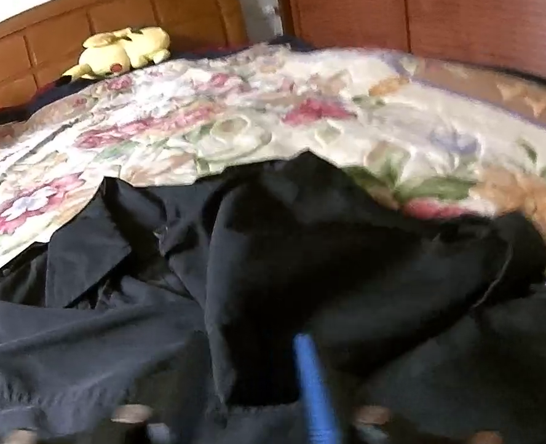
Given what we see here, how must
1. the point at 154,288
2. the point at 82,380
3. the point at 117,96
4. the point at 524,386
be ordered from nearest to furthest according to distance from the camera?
the point at 524,386 < the point at 82,380 < the point at 154,288 < the point at 117,96

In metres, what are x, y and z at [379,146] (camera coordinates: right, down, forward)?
(0.139, -0.100, 0.480)

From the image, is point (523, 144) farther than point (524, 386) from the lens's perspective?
Yes

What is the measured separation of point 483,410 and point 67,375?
0.247 metres

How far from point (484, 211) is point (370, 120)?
0.291 meters

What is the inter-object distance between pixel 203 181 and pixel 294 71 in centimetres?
67.5

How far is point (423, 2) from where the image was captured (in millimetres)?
883

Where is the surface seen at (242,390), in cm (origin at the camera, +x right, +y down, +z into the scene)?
(-1.4, 8.0, 16.7)

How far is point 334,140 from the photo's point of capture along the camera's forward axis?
1.726 feet

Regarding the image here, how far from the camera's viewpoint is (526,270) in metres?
0.200

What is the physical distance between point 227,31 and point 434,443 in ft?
6.320

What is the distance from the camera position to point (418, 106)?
0.610 meters

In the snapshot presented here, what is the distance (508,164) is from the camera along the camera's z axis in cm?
41.3

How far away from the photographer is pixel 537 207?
329mm

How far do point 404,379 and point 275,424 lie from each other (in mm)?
69

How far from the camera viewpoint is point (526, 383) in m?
0.146

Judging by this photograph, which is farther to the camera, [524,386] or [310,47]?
[310,47]

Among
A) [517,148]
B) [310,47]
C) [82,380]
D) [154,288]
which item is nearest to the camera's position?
[82,380]

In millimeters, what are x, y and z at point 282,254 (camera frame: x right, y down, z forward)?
(5, 17, 197)

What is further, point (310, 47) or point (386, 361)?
point (310, 47)

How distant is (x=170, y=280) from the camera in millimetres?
308

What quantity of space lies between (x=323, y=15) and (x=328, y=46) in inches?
5.04

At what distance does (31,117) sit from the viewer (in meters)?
1.183
